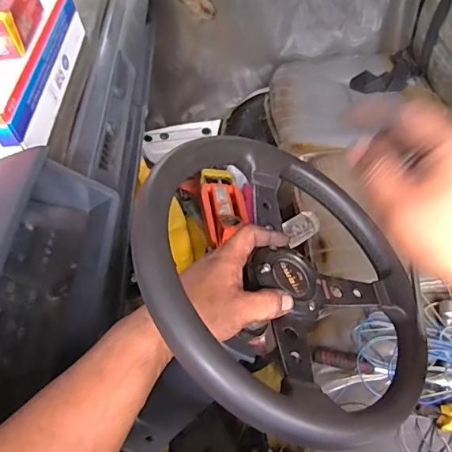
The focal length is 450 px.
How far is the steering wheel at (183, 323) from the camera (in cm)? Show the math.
Edges: (281, 149), (281, 441)
Actual size ≈ 28.7 cm
Size in the image = 441 − 149 = 292 px
Depth = focal length × actual size / size in the image = 450 × 28.7 / 292 = 44.2 cm
